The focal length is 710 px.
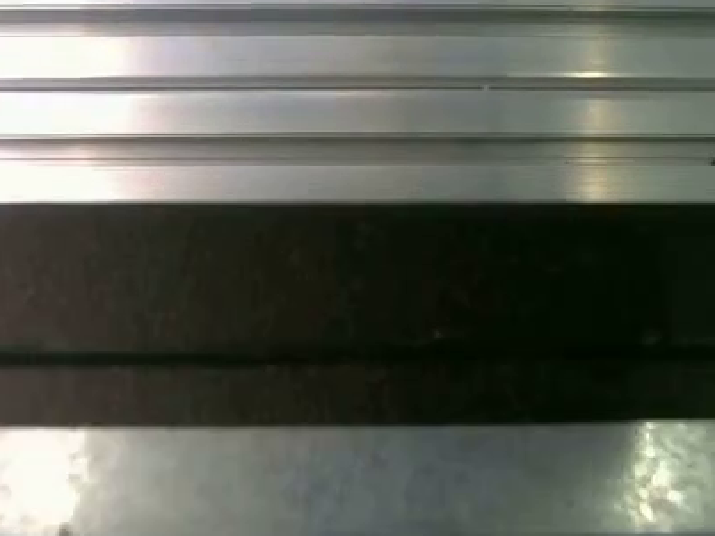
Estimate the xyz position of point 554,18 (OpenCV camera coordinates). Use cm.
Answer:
(6.2, -7.8, 21.7)

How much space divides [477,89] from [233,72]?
3.00 inches

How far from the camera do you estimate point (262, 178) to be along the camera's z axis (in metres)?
0.216

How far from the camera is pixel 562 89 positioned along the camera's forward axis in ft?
0.719

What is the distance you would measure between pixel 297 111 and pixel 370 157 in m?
0.027

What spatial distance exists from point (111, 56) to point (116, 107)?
0.016 m

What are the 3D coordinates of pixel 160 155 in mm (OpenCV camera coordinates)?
(-61, -35, 217)

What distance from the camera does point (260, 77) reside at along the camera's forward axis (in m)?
0.216

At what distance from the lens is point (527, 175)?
0.218 metres

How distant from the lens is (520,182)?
0.714 ft

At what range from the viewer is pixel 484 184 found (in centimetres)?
21.8

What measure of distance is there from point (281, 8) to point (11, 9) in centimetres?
8.3

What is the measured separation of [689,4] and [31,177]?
0.212 meters

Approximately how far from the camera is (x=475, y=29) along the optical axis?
216 mm

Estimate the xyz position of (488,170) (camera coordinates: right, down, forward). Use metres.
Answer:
(0.041, -0.030, 0.218)

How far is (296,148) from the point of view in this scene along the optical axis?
0.218m

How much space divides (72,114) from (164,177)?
0.035 m

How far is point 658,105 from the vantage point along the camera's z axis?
22.0cm
